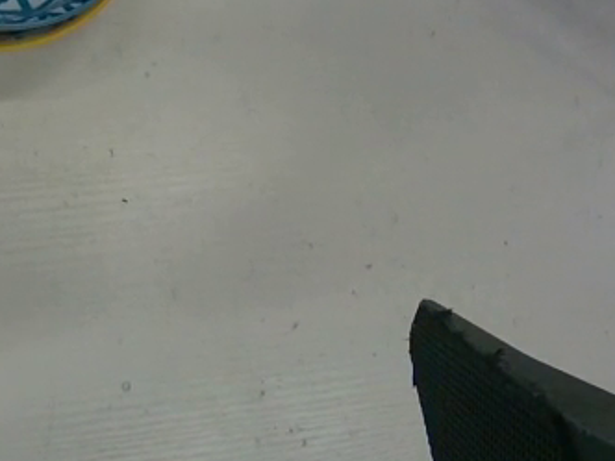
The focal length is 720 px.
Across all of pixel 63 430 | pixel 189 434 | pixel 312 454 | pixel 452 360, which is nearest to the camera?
pixel 452 360

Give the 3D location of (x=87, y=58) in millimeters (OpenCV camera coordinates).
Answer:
(-101, -79, 322)

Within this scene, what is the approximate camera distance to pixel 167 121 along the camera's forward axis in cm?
33.5

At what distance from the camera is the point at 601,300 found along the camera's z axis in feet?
1.423

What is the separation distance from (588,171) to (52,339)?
12.42 inches

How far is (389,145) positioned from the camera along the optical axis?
1.262 ft

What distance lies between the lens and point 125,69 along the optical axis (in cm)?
32.9

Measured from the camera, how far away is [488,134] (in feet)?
1.352

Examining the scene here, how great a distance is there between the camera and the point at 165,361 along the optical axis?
0.324 m

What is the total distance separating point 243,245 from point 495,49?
0.190 m

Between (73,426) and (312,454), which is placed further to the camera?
(312,454)

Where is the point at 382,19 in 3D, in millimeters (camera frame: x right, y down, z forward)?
(39, -113, 391)

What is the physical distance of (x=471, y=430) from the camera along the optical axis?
115 millimetres

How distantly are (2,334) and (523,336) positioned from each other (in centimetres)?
27.1

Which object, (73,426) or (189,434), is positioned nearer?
(73,426)

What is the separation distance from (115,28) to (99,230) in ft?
0.312

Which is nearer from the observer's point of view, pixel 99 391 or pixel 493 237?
pixel 99 391

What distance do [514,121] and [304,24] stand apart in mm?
134

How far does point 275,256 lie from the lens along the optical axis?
0.351m

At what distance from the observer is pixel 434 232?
391 millimetres

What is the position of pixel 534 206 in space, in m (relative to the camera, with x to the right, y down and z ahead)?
(0.125, -0.014, 0.420)

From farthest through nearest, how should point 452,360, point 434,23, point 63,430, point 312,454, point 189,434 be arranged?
point 434,23 → point 312,454 → point 189,434 → point 63,430 → point 452,360

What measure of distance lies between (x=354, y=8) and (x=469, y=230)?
13.3 centimetres
